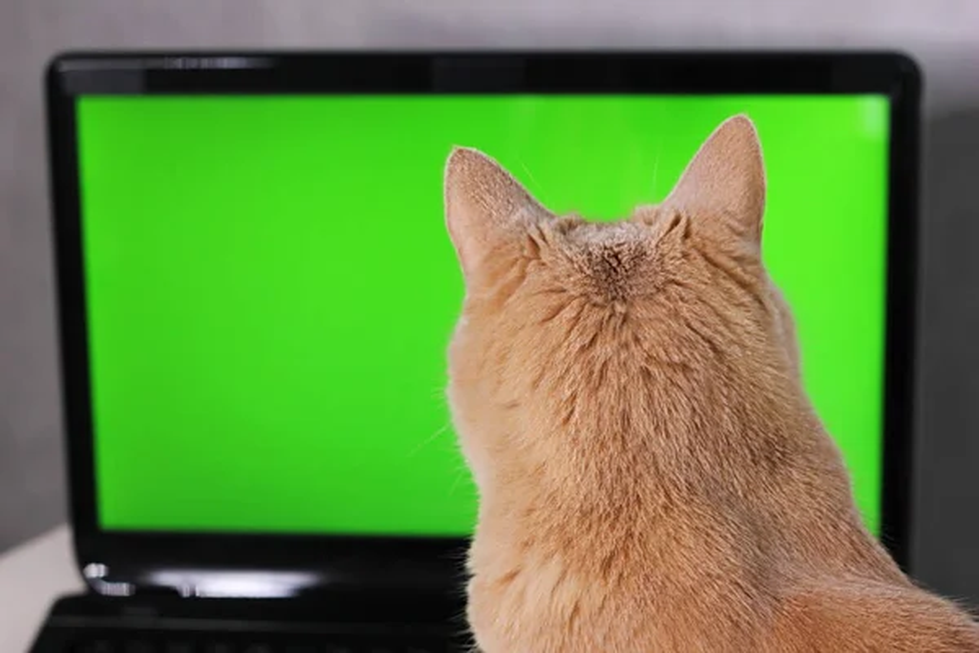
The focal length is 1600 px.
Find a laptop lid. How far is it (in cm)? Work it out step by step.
Position in the image: (361, 288)
Edge pixels: (67, 353), (909, 183)
Size in the image = √((909 - 67)² + (353 - 183)²) = 859 px
True size ≈ 41.1 cm
Depth = focal length · true size / size in the image = 1600 · 41.1 / 859 = 76.6 cm
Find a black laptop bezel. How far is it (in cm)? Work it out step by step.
Position in the image: (446, 79)
Edge pixels: (61, 333), (916, 151)
Size in the image = √((916 - 61)² + (333 - 151)²) = 874 px
True size ≈ 40.4 cm
Depth = focal length · true size / size in the image = 1600 · 40.4 / 874 = 74.0 cm
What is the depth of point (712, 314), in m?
0.527
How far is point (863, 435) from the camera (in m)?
0.764
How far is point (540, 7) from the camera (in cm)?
85.9
